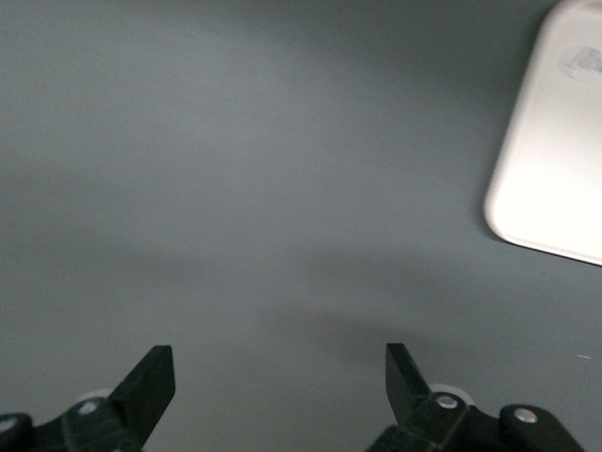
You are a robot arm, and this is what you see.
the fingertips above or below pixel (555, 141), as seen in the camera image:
below
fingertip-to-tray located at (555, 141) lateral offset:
right 9.6 in
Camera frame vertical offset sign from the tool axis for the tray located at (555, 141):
up
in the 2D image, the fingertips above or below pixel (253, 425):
above
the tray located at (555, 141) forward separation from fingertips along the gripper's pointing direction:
7.2 in
